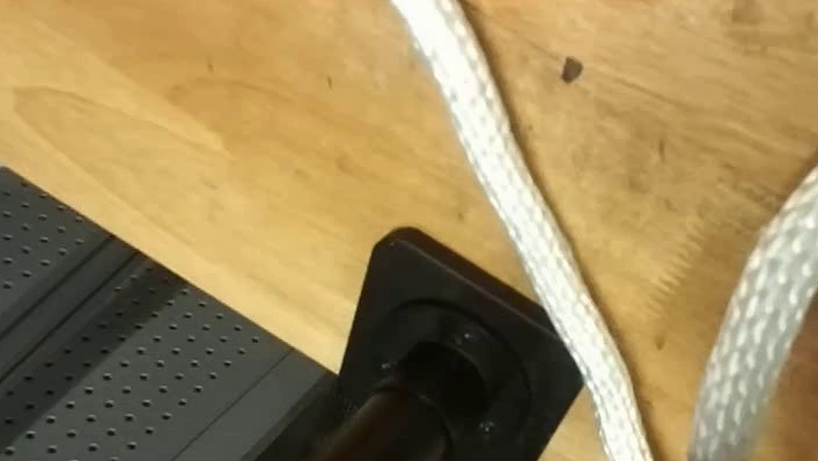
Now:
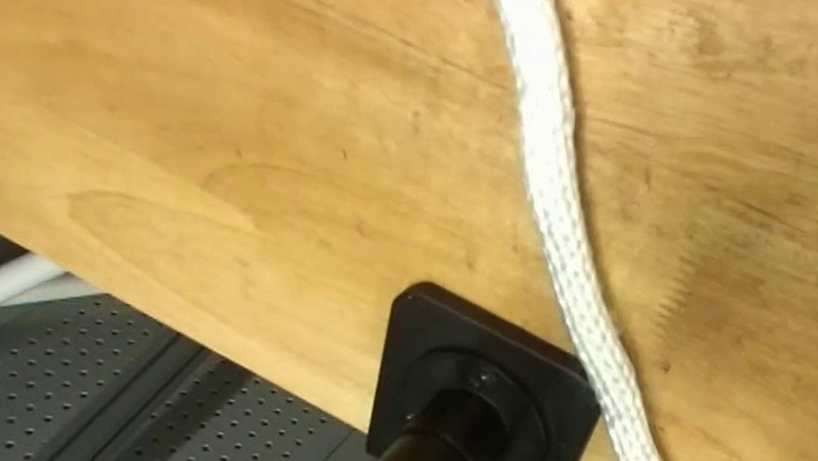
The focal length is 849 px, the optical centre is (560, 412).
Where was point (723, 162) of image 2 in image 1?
[746, 141]
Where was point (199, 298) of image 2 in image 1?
[160, 216]
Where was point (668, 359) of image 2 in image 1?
[663, 335]
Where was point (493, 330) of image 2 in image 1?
[480, 288]
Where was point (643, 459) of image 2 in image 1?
[624, 430]
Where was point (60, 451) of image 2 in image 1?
[3, 335]
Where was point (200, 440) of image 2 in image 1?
[152, 330]
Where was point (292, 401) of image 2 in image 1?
hidden
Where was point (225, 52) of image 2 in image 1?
out of view
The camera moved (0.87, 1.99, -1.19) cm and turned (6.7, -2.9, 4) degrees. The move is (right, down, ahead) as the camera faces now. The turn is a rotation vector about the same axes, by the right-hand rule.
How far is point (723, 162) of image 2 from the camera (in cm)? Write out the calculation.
Match in image 1: (746, 141)
Lens distortion: small
With the camera's turn undone = (746, 141) rotated by (-6.7, 2.9, -4) degrees = (769, 231)
Shift in y = 231 − 162 = 69 px
Pixels from centre = 231 − 412 = -181 px
Depth = (focal length × move down − pixels from centre × move ahead) ÷ shift = (849 × 1.99 − (-181) × (-1.19)) ÷ 69 = (1689.51 − 215.39) ÷ 69 = 1474.12 ÷ 69 = 21.4 cm
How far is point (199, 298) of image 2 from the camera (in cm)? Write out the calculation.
Match in image 1: (160, 216)
Lens distortion: small
With the camera's turn undone = (160, 216) rotated by (-6.7, 2.9, -4) degrees = (209, 347)
Shift in y = 347 − 298 = 49 px
Pixels from centre = 347 − 412 = -65 px
Depth = (focal length × move down − pixels from centre × move ahead) ÷ shift = (849 × 1.99 − (-65) × (-1.19)) ÷ 49 = (1689.51 − 77.35) ÷ 49 = 1612.16 ÷ 49 = 32.9 cm
